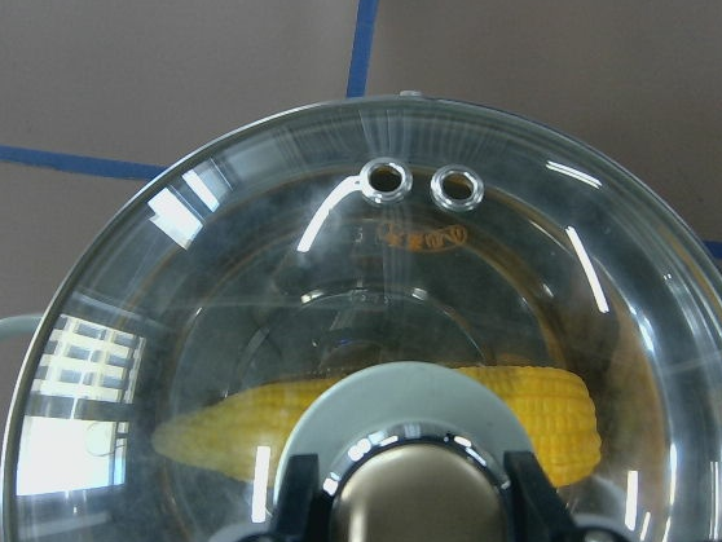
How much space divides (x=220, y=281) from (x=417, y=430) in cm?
11.0

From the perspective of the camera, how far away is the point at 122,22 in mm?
335

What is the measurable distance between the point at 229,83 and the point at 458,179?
7.00 inches

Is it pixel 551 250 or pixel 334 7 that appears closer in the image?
pixel 551 250

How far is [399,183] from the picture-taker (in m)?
0.218

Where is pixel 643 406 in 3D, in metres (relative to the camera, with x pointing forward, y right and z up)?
(0.210, 0.100, -0.048)

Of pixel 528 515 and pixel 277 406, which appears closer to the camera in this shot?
pixel 528 515

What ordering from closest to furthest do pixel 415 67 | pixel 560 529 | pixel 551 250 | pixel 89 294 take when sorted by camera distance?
pixel 560 529 → pixel 89 294 → pixel 551 250 → pixel 415 67

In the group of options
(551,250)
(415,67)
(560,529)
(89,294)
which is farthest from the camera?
(415,67)

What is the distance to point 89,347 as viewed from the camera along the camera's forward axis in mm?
202

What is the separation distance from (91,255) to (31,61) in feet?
0.659

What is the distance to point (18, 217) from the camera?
1.070 feet

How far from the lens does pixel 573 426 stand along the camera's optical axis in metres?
0.226

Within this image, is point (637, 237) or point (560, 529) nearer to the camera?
point (560, 529)

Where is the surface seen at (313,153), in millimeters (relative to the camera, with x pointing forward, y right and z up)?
(212, -17, 42)

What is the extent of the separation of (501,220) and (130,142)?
0.217 metres

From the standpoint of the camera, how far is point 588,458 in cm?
22.5

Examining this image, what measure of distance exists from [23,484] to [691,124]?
1.214 ft

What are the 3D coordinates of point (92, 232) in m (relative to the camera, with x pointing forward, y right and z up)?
(0.327, -0.146, 0.021)

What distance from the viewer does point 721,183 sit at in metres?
0.343

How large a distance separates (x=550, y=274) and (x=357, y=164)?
0.084 m

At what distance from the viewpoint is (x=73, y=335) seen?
0.197 metres

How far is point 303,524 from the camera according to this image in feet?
0.388
